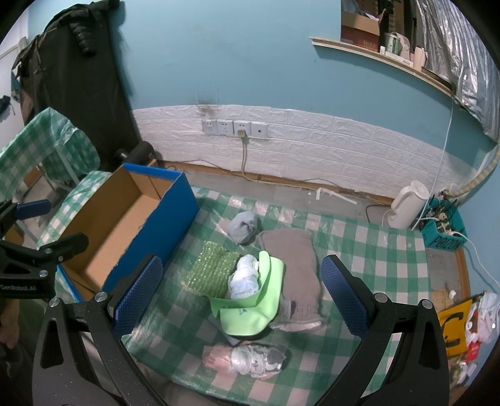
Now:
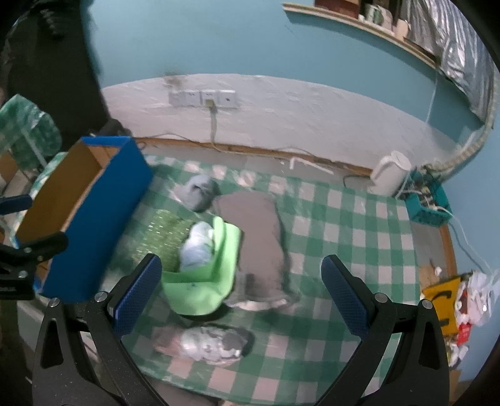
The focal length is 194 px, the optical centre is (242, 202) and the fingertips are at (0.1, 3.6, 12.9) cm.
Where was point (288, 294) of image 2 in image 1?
[322, 317]
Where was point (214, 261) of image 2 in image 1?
[261, 290]
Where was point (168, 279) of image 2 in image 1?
[218, 305]
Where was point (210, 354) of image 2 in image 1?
[256, 368]
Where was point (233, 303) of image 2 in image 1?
[275, 325]
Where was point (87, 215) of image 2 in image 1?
[141, 244]
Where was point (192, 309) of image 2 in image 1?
[242, 330]
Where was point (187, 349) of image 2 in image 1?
[237, 364]
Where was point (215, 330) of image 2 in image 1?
[261, 348]
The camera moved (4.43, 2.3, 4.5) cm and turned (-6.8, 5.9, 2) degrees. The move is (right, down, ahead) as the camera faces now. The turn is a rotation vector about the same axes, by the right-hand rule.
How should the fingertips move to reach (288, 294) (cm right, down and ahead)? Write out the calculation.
Match in image 1: (322, 317)
Lens distortion: too large to triangulate
Depth by eye ≈ 27.0 cm
Right of the camera ≈ 7.2 cm
Down from the camera ≈ 14.2 cm
From the fingertips = (right, down, depth) - fingertips = (7.2, 14.2, 27.0) - (0.1, 3.6, 12.9) = (7.1, 10.6, 14.1) cm
Would closing now pinch that exact spot? no
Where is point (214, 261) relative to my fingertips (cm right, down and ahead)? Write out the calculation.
Match in image 1: (261, 290)
Lens distortion: too large to triangulate
Depth by eye ≈ 26.0 cm
Right of the camera ≈ -3.9 cm
Down from the camera ≈ 8.2 cm
From the fingertips = (right, down, depth) - fingertips = (-3.9, 8.2, 26.0) - (0.1, 3.6, 12.9) = (-4.0, 4.6, 13.1) cm
Would closing now pinch that exact spot? no
